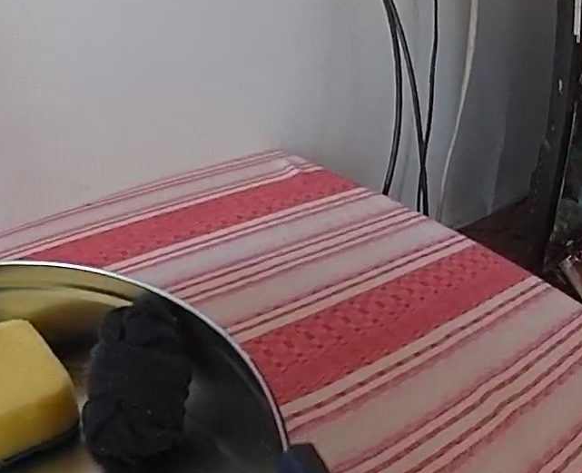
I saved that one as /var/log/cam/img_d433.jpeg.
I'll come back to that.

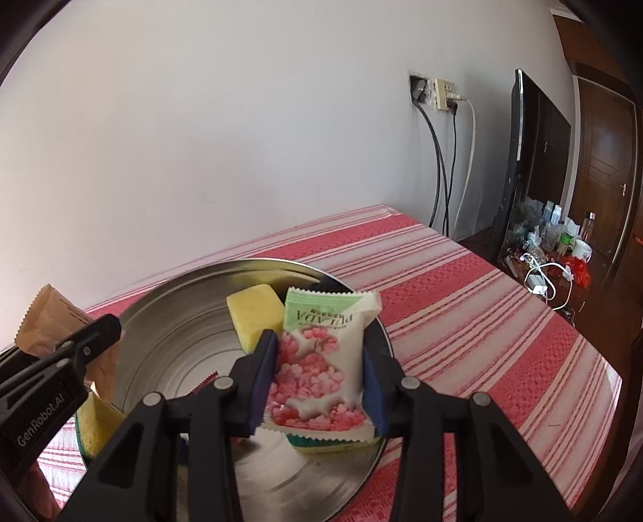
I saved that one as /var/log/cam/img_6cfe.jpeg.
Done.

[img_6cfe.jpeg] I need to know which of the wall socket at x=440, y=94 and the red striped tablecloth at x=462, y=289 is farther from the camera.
the wall socket
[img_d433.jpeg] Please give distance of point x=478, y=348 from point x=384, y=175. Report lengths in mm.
422 millimeters
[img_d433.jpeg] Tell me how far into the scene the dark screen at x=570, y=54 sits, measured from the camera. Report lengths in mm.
569 millimeters
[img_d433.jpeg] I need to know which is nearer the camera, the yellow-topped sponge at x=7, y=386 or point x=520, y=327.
the yellow-topped sponge at x=7, y=386
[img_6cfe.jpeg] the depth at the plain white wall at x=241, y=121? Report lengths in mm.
323 millimeters
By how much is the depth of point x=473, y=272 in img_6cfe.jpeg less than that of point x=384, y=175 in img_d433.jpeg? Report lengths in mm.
401 millimeters
